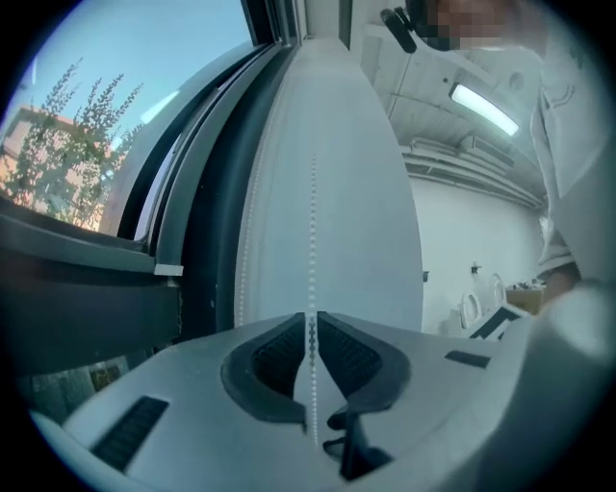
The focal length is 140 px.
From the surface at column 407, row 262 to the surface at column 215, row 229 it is 22.0 centimeters.
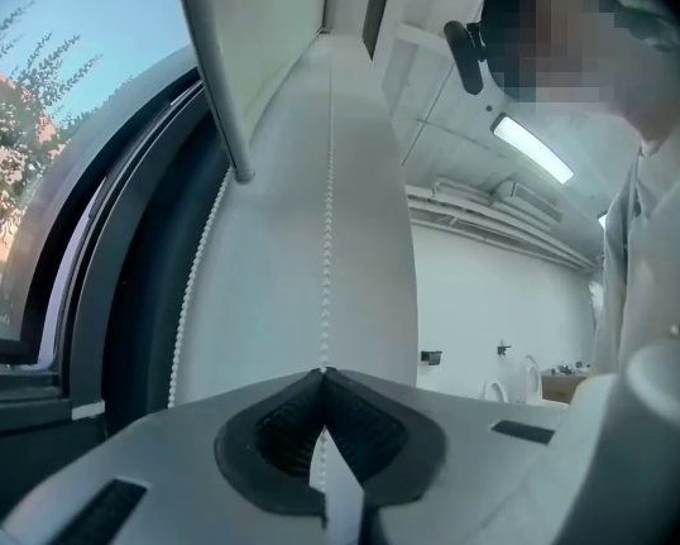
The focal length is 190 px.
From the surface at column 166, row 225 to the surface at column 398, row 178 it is 26.8 centimeters.
